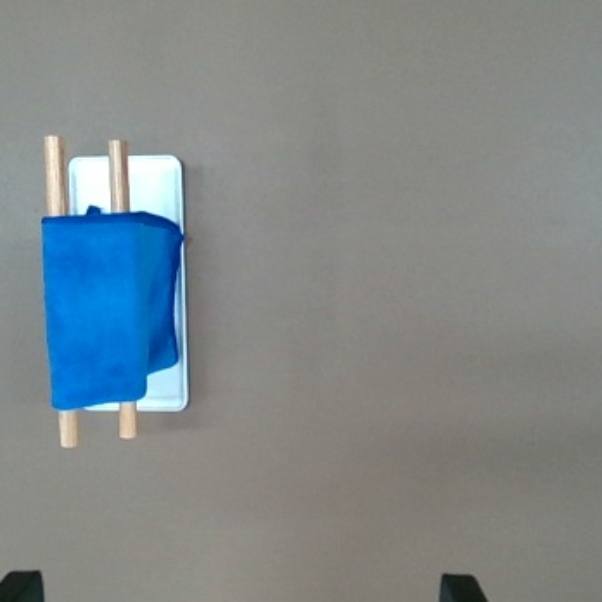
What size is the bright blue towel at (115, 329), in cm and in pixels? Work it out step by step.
Actual span ~ 14.8 cm
Endpoints: (111, 214), (119, 401)
Span in pixels = sqrt((119 - 111)**2 + (401 - 214)**2) = 187 px
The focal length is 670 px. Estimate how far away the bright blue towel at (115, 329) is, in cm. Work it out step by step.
Depth = focal length * actual span / span in pixels = 670 * 14.8 / 187 = 53.0 cm
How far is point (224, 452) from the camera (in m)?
0.661
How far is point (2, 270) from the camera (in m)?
0.648
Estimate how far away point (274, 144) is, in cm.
61.8
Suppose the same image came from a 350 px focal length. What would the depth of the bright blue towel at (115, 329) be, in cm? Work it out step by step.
Depth = focal length * actual span / span in pixels = 350 * 14.8 / 187 = 27.7 cm
